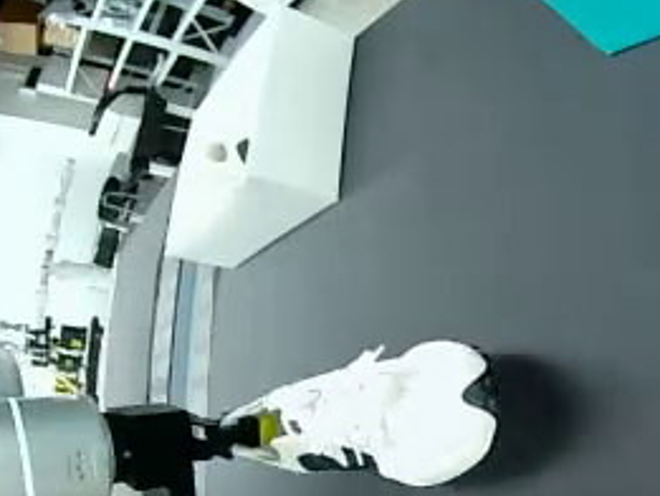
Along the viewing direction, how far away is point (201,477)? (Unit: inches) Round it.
40 in.

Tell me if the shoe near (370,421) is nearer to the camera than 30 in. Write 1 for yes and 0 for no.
1

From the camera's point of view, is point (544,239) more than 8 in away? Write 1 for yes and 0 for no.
1

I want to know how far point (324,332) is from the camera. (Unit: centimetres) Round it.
About 69 cm.

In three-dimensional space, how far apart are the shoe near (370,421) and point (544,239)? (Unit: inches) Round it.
Close to 8 in.

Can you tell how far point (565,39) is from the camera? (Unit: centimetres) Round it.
Maybe 45 cm.

